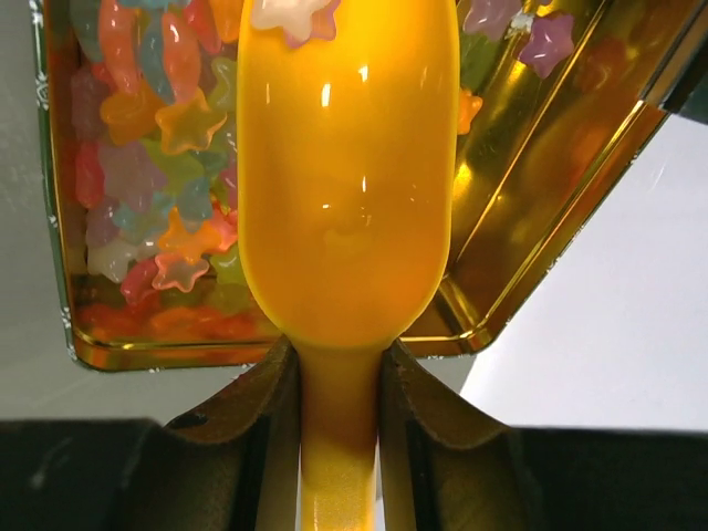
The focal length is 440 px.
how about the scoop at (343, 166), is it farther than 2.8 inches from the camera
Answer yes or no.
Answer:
yes
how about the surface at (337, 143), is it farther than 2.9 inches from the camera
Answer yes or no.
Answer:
yes
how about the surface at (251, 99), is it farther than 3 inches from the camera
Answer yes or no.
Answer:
yes
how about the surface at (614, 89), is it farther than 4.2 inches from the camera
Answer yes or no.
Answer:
yes
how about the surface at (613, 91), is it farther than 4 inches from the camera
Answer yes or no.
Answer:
yes
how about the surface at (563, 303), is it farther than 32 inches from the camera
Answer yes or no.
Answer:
no
